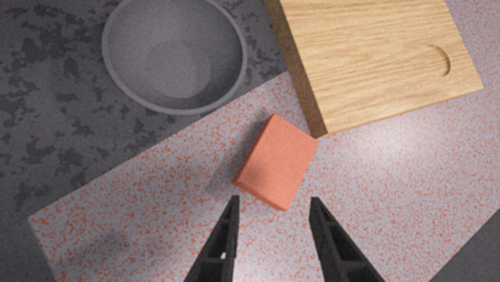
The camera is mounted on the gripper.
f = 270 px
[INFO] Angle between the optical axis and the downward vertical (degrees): 21
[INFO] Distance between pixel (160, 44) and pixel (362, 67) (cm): 16
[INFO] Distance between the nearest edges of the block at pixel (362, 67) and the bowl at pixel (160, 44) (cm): 5
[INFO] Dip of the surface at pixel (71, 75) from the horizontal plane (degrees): 0
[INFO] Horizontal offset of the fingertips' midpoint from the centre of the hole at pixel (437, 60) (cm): 23
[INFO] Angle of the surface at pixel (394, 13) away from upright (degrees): 90
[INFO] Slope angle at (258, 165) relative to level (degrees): 0
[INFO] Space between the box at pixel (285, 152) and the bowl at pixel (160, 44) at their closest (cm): 3
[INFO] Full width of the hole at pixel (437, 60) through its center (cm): 3
